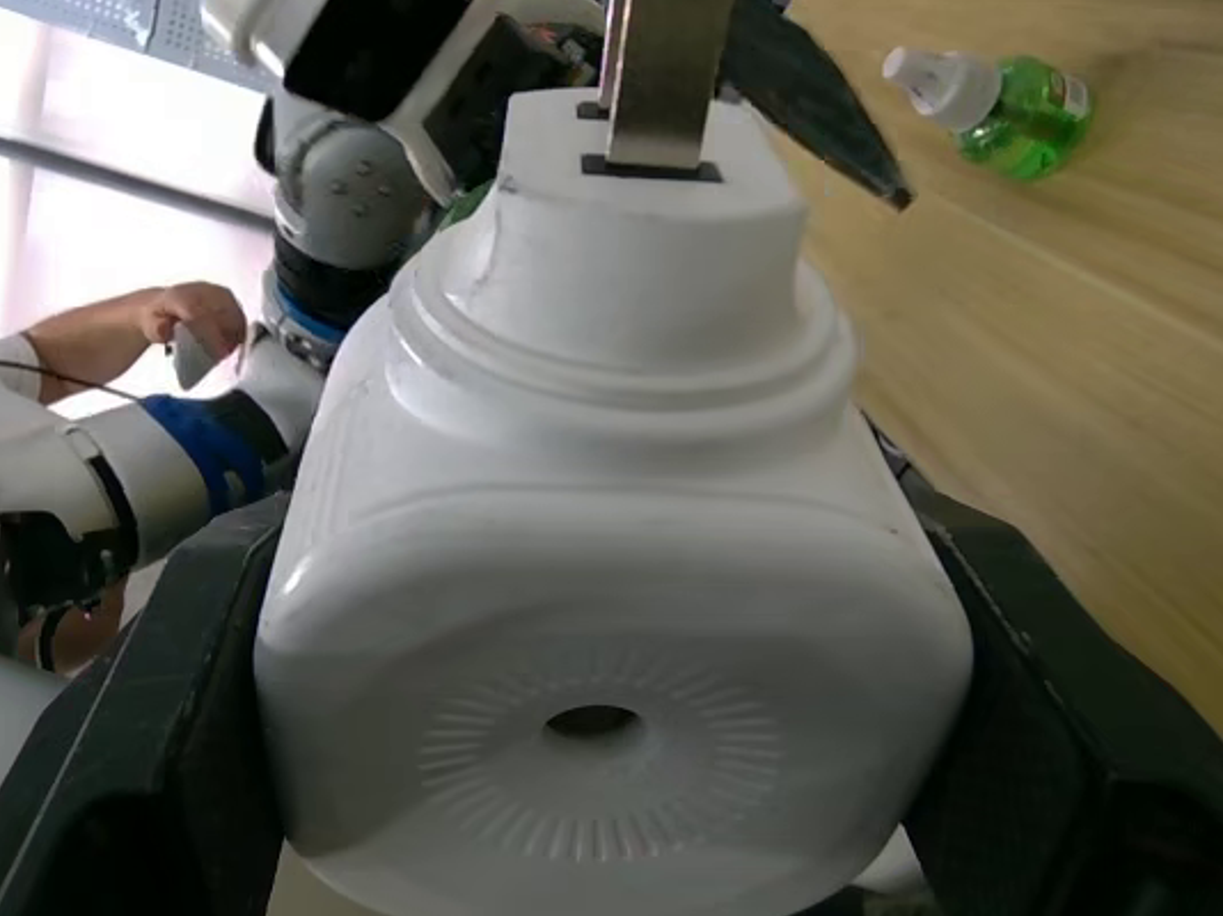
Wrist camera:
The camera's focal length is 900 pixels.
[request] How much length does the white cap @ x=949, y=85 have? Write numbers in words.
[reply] Two inches
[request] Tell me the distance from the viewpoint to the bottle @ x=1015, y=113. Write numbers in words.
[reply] Fourteen inches
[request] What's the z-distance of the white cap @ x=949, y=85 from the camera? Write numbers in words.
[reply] Fourteen inches
